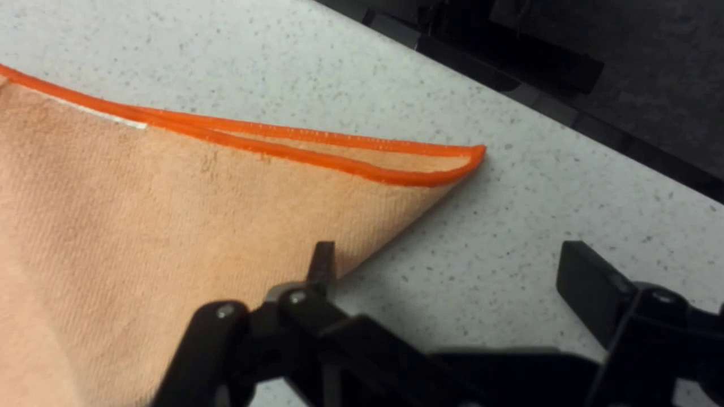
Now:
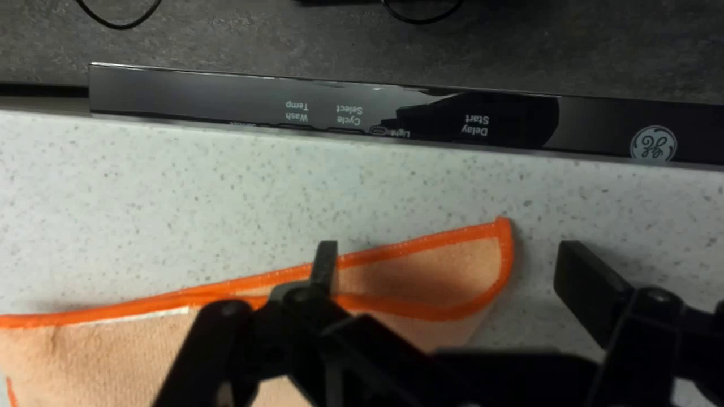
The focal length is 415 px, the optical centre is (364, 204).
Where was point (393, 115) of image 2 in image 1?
hidden
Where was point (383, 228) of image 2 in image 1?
[374, 122]
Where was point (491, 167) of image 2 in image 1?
[490, 102]
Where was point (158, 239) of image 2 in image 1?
[164, 55]
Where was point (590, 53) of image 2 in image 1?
hidden
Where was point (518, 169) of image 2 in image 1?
[512, 113]
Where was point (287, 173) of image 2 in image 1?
[311, 40]
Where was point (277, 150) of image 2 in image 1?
[312, 16]
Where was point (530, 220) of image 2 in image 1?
[504, 163]
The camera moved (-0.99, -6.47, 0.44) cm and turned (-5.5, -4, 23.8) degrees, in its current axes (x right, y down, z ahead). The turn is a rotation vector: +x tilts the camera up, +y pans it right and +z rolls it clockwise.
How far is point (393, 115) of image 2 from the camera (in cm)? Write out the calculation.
In image 1: hidden, so can't triangulate
Depth by eye ≈ 22.5 cm
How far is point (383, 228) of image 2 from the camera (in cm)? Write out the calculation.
In image 1: (374, 122)
Lens distortion: small
Without the rotation = (374, 122) rotated by (5.5, 4, -23.8) degrees = (360, 78)
Shift in y = 78 - 228 = -150 px
Pixels from centre = 78 - 204 = -126 px
Depth = (focal length * move down - pixels from centre * move ahead) / shift = (415 * (-6.47) - (-126) * 0.44) / (-150) = (-2685.05 - (-55.44)) / (-150) = -2629.61 / (-150) = 17.5 cm
